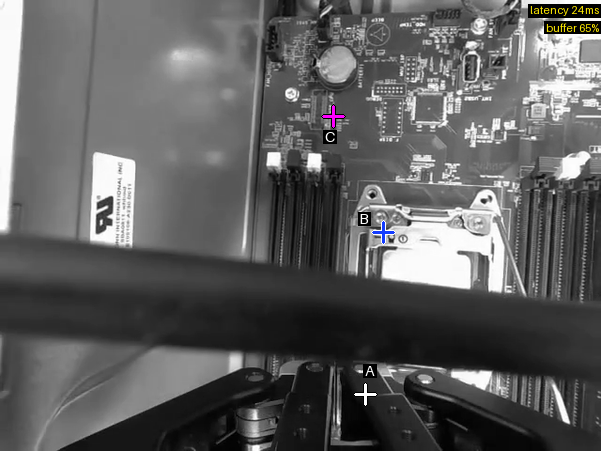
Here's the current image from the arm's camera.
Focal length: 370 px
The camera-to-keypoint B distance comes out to 7.2 inches.
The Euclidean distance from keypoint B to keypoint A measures 3.9 inches.
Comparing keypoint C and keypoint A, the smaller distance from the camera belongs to keypoint A.
